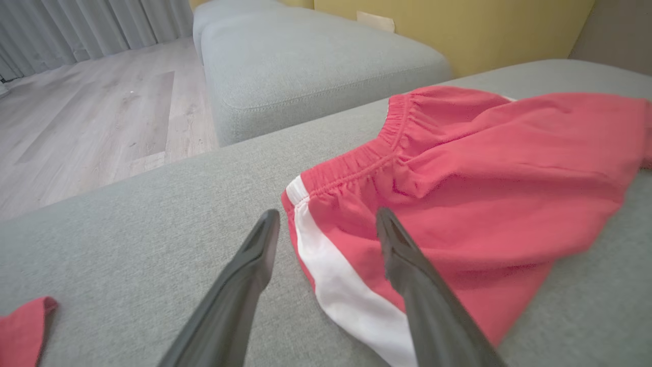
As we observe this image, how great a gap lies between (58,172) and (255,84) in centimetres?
109.0

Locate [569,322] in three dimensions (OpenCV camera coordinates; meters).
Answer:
(0.127, 0.067, 0.123)

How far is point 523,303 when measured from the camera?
0.414 ft

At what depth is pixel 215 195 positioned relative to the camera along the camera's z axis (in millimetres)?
221

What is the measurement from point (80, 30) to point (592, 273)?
3.894 metres

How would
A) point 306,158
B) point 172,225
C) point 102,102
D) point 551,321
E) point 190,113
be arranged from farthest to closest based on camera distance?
1. point 102,102
2. point 190,113
3. point 306,158
4. point 172,225
5. point 551,321

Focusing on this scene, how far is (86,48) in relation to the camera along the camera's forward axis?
2.475 m

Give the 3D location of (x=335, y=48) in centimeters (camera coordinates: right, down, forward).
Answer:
(2.3, -34.7, 58.5)

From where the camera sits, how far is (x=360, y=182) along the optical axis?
14.5cm

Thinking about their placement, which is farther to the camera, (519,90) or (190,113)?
(190,113)

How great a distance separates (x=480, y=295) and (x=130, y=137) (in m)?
1.441

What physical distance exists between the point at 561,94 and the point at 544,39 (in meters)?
0.480

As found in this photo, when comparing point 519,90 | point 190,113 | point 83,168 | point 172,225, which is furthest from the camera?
point 190,113

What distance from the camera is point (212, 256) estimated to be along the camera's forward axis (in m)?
0.172

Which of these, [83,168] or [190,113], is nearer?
[83,168]

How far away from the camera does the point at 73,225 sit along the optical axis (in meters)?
0.219

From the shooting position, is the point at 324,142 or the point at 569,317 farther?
the point at 324,142

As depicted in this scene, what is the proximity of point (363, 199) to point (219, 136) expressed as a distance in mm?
474

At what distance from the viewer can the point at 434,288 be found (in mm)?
69

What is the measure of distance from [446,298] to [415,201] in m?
0.100

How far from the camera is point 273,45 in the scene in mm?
639

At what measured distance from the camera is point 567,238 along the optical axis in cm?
13.3

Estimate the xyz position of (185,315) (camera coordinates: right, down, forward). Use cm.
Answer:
(-8.3, 7.1, 14.4)
